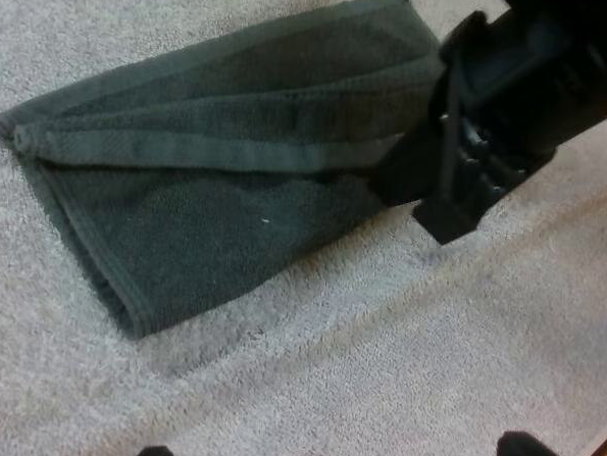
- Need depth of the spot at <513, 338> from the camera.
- That's 36.9 cm.
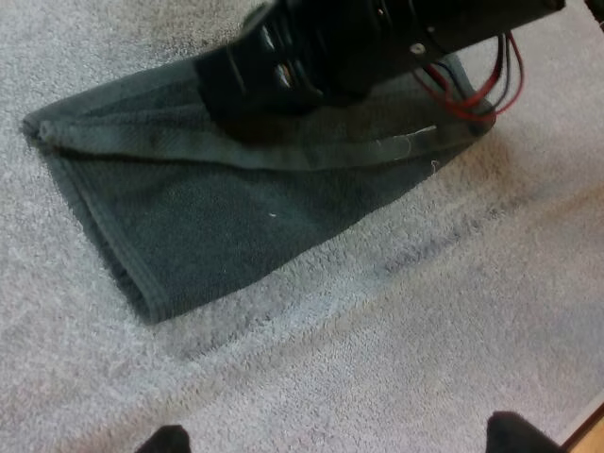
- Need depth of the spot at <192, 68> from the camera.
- That's 32.2 cm.
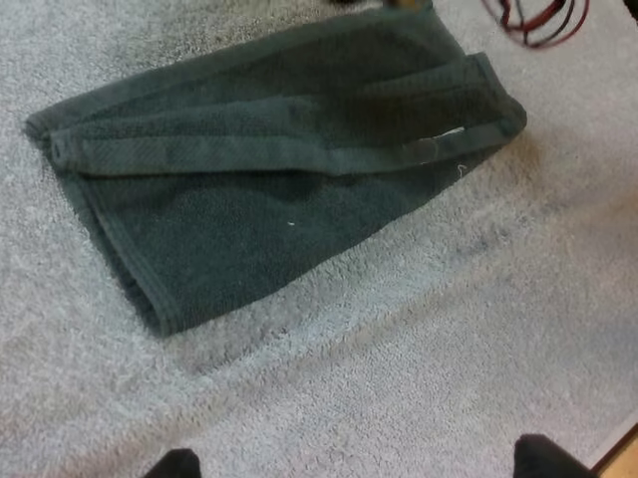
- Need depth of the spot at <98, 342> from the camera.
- That's 25.8 cm.
